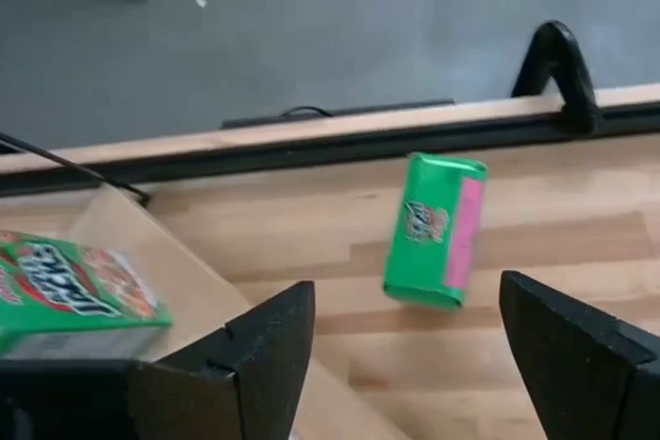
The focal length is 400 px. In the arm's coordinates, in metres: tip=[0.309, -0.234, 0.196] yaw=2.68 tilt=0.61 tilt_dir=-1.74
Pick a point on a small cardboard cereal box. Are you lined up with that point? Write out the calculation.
Small cardboard cereal box: at (66, 306)
Where the gripper would land if lowered vertically: (429, 298)
Gap right in the image: about -0.198 m
Gap up in the image: about -0.005 m
Image right, in the arm's axes = (cos(yaw), sin(yaw)) = (cos(2.68), sin(2.68)) = (-0.895, 0.445)
Image up, in the arm's axes = (-sin(yaw), cos(yaw)) = (-0.445, -0.895)
Move = gap right * image right + gap up * image up = -0.198 * (-0.895, 0.445) + (-0.005) * (-0.445, -0.895) = (0.179, -0.084) m
Goal = tip + move = (0.309, -0.234) + (0.179, -0.084) = (0.488, -0.318) m
Length of the move = sqrt(0.179^2 + (-0.084)^2) = 0.198 m
Lined up (within 0.02 m)? 0.198 >= 0.02, so no
